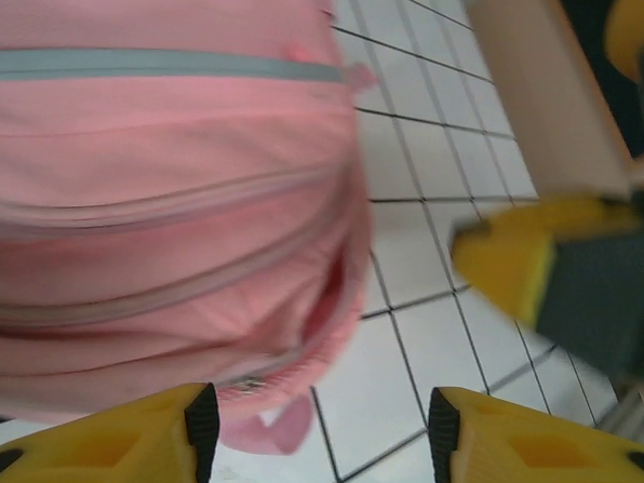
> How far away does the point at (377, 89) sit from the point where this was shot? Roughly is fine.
47 cm.
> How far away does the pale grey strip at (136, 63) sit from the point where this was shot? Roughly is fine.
16 cm.
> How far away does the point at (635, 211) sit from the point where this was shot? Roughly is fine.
15 cm.
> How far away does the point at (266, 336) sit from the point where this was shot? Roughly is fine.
20 cm.
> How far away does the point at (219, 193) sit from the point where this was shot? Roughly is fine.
19 cm.
